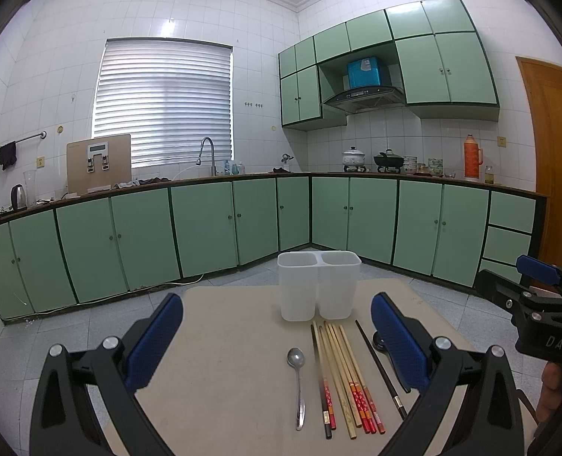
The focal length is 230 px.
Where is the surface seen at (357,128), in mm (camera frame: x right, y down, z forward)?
(855, -1102, 2281)

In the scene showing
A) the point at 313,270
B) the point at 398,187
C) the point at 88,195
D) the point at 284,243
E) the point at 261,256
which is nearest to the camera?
the point at 313,270

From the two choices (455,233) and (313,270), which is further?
(455,233)

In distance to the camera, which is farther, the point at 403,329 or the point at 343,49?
the point at 343,49

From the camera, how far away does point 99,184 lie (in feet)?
4.118

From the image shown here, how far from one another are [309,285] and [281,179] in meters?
1.726

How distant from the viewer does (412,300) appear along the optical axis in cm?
44.0

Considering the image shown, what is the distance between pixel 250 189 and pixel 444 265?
1615 mm

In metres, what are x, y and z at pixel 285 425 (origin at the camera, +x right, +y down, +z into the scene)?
(0.006, 0.230, 0.194)

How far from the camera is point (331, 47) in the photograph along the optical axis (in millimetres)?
1752

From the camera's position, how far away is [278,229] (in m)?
2.098

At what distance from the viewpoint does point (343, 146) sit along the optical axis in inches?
97.85

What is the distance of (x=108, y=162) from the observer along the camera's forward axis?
1.273 m

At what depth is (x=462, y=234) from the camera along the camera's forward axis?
3.954ft

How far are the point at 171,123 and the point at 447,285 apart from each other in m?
2.689

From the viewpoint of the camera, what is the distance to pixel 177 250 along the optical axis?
1531 millimetres

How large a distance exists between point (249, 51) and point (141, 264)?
8.365 feet

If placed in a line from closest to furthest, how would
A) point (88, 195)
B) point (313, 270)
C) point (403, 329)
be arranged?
1. point (403, 329)
2. point (313, 270)
3. point (88, 195)

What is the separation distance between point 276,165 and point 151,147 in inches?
56.00

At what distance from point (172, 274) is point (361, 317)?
148.2cm

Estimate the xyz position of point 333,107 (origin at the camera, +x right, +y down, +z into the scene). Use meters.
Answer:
(0.551, -1.262, 2.111)

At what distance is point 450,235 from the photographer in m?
1.279

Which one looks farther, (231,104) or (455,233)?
(231,104)
